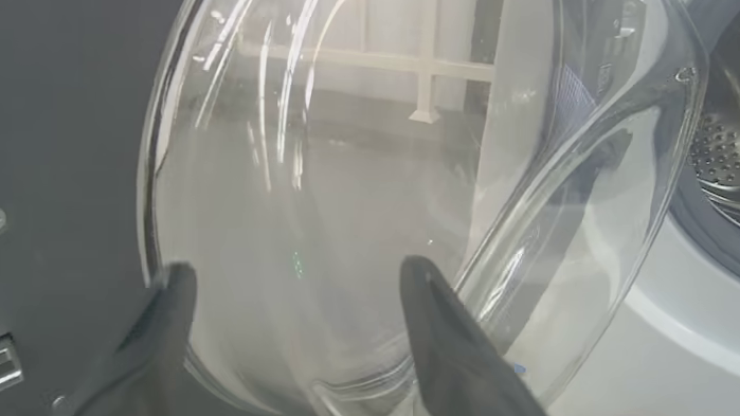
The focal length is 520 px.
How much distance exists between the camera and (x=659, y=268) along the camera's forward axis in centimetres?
48.5

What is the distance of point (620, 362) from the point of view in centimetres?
54.6

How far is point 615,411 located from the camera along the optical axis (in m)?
0.58

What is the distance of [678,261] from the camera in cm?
47.9

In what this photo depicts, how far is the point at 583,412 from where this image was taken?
0.60 metres

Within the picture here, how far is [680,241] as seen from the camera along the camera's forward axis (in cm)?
47.3
